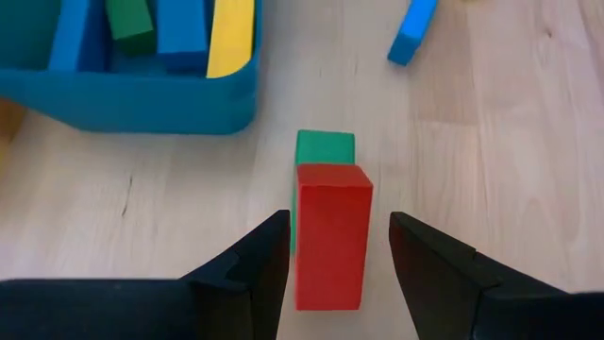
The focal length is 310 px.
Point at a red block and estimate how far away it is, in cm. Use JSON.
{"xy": [330, 211], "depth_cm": 9.7}
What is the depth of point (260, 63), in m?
0.199
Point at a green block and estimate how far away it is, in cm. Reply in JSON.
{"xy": [128, 14], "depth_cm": 18.2}
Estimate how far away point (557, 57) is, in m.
0.222
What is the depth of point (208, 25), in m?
0.192
